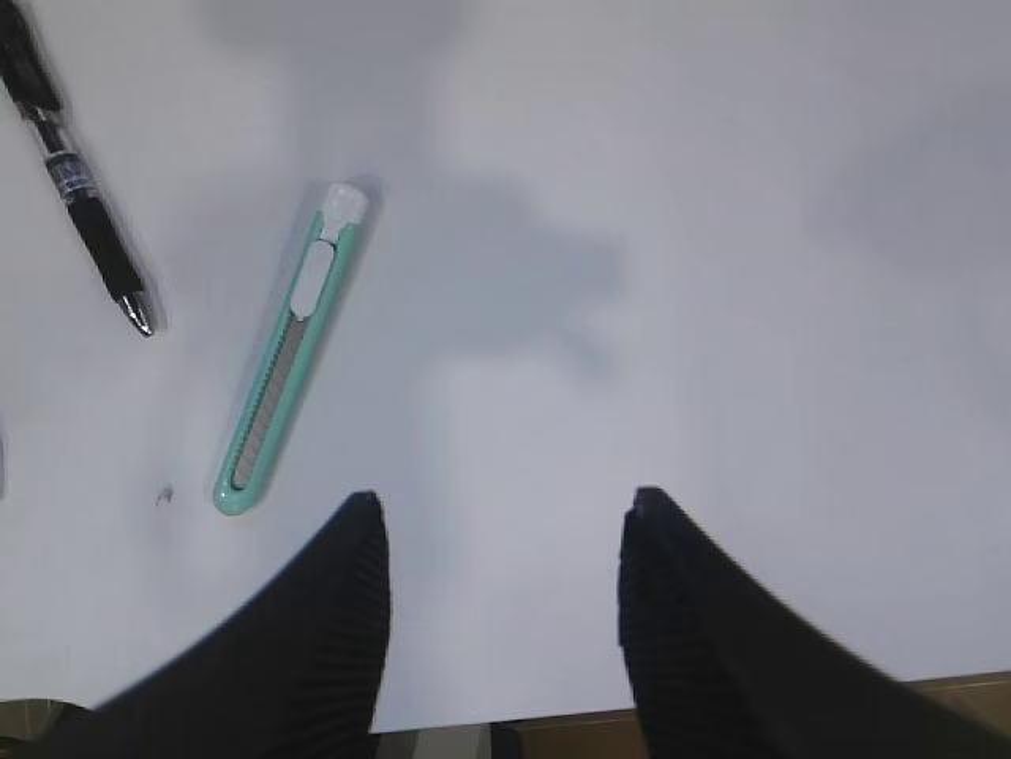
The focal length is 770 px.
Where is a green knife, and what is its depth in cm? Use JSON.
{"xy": [293, 372], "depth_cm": 28.6}
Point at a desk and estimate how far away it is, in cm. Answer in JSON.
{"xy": [759, 285], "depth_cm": 29.2}
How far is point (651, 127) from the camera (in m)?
0.291
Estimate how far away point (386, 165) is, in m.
0.292
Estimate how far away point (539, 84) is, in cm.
29.1
